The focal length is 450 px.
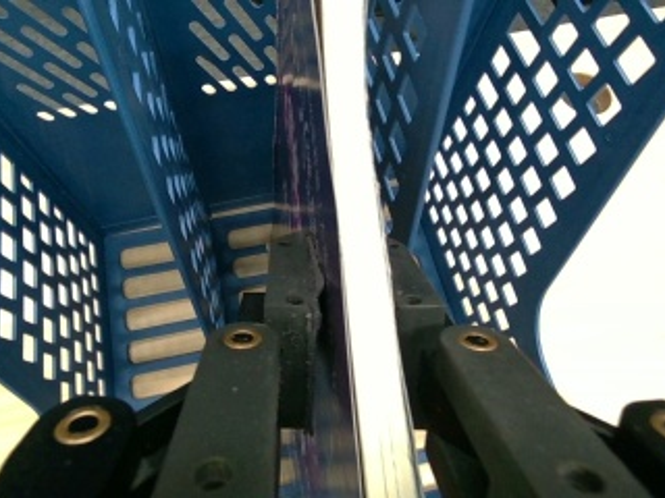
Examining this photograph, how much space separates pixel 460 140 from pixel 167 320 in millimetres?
235

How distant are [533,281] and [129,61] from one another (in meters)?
0.214

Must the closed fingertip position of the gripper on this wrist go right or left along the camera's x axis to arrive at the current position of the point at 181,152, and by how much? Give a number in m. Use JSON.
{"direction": "left", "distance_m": 0.077}

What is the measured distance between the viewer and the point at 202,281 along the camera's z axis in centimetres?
19.8

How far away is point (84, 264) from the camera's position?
0.922 ft

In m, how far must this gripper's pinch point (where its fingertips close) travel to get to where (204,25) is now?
0.146

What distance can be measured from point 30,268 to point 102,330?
0.096 metres

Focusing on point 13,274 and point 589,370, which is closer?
point 13,274

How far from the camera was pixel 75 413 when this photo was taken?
0.058 meters

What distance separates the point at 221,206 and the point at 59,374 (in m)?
0.169

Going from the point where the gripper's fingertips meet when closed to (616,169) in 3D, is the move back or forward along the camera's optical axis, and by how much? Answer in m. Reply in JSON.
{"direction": "forward", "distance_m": 0.067}

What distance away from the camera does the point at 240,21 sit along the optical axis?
19.9cm

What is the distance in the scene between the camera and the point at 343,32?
83 millimetres

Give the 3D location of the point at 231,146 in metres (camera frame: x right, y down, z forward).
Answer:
(-0.064, -0.065, 0.281)

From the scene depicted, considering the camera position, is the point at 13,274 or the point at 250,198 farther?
the point at 250,198

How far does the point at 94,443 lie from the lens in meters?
0.054

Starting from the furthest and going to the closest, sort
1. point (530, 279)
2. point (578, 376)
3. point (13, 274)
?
point (578, 376) → point (530, 279) → point (13, 274)

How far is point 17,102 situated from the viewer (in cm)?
20.2

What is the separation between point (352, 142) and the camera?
0.256ft

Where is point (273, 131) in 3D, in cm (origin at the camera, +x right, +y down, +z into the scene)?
(-3.7, -7.3, 27.8)

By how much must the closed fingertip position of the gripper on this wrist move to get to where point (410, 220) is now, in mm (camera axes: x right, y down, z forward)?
(27, -18, 52)

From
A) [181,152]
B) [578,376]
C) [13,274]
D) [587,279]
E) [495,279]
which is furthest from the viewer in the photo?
[587,279]

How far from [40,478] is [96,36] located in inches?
3.28

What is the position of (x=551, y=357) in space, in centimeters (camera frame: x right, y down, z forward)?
(15.9, 8.0, 34.2)

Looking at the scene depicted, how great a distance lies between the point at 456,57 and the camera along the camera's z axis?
11.8cm

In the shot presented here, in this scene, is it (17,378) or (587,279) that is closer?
(17,378)
